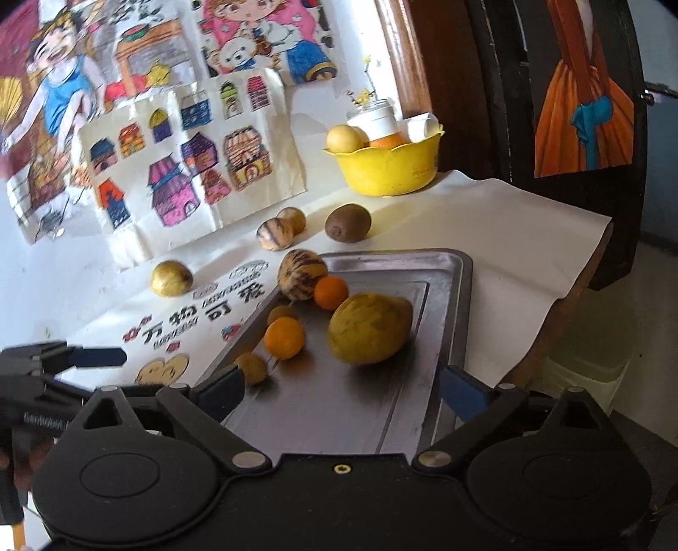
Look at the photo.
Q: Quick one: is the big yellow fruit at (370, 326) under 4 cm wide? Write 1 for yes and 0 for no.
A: 0
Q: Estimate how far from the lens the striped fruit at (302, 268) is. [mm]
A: Approx. 301 mm.
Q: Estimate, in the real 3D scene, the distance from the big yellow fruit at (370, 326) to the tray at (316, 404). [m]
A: Approx. 0.070 m.
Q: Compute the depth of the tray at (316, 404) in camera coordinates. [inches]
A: Approx. 8.5 in.
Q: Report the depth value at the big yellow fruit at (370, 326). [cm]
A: Approx. 20.5 cm.
